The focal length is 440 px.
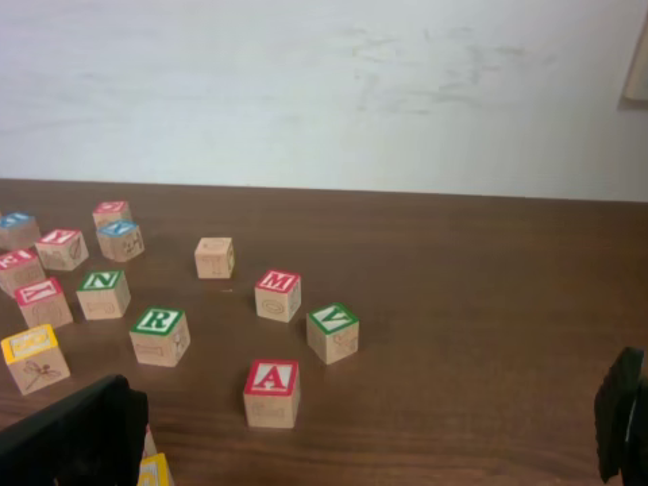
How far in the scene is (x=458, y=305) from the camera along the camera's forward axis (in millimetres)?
400

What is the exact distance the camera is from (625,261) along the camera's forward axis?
0.467 m

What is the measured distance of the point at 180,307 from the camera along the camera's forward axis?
1.317 ft

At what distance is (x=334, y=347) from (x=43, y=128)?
0.548 meters

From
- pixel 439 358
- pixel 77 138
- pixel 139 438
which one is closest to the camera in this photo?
pixel 139 438

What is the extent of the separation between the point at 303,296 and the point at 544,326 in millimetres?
219

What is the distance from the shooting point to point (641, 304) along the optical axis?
1.311 feet

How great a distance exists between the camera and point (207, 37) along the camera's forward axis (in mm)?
543

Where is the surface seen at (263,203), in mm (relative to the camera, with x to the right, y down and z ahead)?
(-79, -54, 595)

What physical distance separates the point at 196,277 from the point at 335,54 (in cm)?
31.7

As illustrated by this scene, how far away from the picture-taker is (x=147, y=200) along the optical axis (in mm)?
604

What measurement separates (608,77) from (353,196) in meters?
0.355

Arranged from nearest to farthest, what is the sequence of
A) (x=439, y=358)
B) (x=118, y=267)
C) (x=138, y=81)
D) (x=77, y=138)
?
(x=439, y=358), (x=118, y=267), (x=138, y=81), (x=77, y=138)

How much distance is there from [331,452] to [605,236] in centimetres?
44.2

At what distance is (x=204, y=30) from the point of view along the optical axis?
54.0 centimetres

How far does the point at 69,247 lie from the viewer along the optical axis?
17.52 inches

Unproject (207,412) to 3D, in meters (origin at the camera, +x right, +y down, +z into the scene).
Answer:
(-0.078, 0.115, 0.300)

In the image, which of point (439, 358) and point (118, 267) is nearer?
point (439, 358)

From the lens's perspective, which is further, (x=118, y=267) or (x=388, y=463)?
(x=118, y=267)

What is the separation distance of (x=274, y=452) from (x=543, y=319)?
26.0cm

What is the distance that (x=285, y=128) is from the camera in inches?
23.42

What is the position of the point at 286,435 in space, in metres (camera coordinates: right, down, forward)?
(-0.023, 0.124, 0.284)
